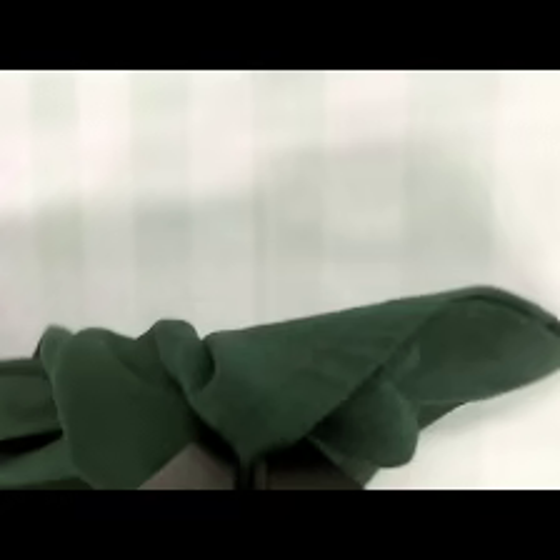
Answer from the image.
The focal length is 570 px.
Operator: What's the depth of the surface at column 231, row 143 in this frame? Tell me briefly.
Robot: The distance from the camera to the surface at column 231, row 143 is 312 millimetres.
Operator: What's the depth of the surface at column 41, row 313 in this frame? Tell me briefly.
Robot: The distance from the camera to the surface at column 41, row 313 is 394 millimetres.
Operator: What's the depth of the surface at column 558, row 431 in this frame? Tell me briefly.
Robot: The distance from the camera to the surface at column 558, row 431 is 255 millimetres.
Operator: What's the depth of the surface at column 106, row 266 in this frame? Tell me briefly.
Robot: The distance from the camera to the surface at column 106, row 266 is 362 millimetres.
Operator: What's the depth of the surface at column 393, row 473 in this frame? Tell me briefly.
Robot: The distance from the camera to the surface at column 393, row 473 is 289 millimetres.
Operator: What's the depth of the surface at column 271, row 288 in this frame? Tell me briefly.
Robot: The distance from the camera to the surface at column 271, row 288 is 311 millimetres.
